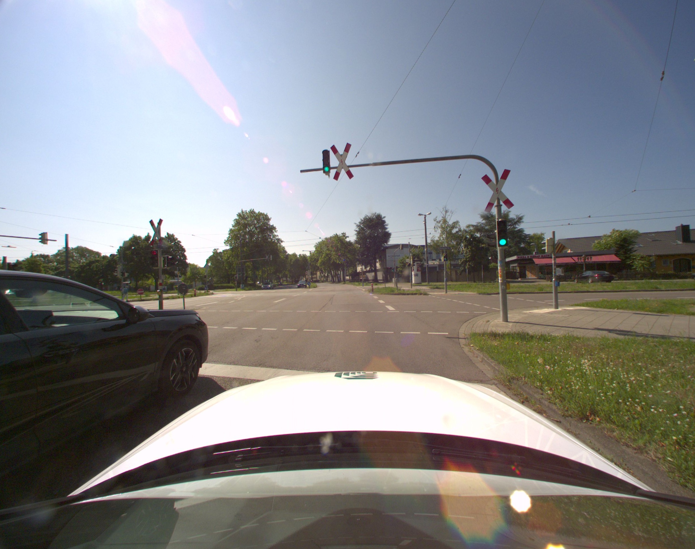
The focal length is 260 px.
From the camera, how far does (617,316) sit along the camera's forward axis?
8546 mm

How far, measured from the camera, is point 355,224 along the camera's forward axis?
6968cm

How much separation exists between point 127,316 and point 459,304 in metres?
12.7

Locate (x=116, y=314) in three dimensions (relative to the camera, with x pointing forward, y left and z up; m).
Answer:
(2.41, 2.18, -0.38)

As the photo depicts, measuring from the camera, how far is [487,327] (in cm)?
736

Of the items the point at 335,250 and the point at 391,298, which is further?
the point at 335,250

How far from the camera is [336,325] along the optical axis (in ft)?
26.5

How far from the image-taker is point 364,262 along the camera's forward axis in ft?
214

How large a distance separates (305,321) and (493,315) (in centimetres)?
671

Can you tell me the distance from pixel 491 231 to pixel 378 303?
217 ft

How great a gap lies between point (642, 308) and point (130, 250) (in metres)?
70.4

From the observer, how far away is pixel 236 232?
51.9m

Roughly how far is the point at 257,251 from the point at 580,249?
194ft

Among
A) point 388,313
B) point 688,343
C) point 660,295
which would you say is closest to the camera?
point 688,343

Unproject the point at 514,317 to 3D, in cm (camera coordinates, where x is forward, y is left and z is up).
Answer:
(890, -554, -151)

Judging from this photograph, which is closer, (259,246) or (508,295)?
(508,295)

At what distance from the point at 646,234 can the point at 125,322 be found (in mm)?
67012

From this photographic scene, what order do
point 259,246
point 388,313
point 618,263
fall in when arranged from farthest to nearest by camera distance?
point 259,246 > point 618,263 > point 388,313

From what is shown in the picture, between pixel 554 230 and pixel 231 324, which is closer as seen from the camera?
pixel 231 324

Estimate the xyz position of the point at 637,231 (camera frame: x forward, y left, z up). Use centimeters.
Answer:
(3626, -3978, 572)

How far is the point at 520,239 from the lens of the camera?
6257cm

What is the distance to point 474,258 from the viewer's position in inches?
1639

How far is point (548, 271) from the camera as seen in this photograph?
147 feet
